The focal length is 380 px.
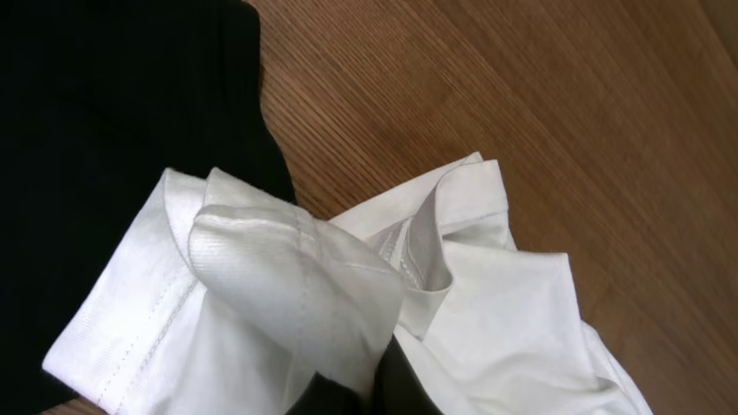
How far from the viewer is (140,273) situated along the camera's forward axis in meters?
0.124

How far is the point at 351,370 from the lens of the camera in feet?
0.232

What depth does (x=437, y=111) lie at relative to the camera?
196mm

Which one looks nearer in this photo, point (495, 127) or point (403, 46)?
point (403, 46)

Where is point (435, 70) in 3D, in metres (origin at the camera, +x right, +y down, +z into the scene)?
(0.035, -0.073, 0.198)

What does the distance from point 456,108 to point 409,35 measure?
0.045 metres

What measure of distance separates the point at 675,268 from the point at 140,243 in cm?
34.9

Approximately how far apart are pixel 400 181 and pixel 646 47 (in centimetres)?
25.8

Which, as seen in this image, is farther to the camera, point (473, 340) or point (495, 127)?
point (495, 127)

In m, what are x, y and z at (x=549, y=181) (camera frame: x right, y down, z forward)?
(0.110, -0.017, 0.229)

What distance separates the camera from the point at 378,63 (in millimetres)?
183

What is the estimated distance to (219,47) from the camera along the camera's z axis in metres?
0.135

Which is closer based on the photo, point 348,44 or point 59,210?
point 59,210

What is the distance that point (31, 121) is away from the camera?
4.42 inches

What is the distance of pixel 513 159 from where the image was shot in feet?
0.712

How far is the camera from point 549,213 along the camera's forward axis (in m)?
0.226

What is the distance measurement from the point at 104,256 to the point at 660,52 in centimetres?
39.7

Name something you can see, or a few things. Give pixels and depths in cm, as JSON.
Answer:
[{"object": "black garment", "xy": [104, 93], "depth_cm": 12.0}, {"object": "white garment", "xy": [462, 301], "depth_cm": 17.5}]
